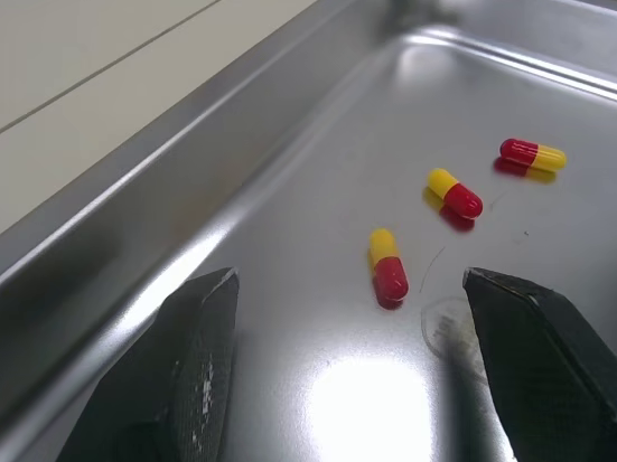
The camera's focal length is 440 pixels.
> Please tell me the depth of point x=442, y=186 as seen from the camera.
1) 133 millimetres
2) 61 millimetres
1
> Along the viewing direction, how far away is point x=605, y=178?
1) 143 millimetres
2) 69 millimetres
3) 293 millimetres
1
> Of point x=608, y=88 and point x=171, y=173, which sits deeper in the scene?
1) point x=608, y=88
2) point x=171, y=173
1
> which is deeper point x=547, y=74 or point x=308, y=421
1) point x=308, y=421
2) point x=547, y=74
2
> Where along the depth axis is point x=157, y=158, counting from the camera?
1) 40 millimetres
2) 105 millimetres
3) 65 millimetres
2
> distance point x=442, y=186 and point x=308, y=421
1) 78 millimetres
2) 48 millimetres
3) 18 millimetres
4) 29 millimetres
1
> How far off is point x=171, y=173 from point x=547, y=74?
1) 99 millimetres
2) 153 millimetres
2
